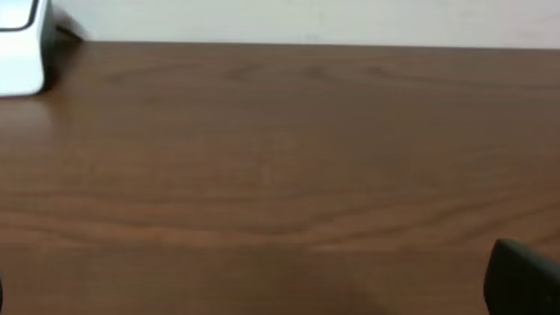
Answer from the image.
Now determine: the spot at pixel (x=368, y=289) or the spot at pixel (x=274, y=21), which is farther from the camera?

I'd go with the spot at pixel (x=274, y=21).

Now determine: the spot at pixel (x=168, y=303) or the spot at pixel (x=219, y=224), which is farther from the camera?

I'd go with the spot at pixel (x=219, y=224).

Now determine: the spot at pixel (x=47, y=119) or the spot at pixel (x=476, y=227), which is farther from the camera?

I'd go with the spot at pixel (x=47, y=119).

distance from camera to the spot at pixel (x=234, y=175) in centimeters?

Depth: 37.5 cm.

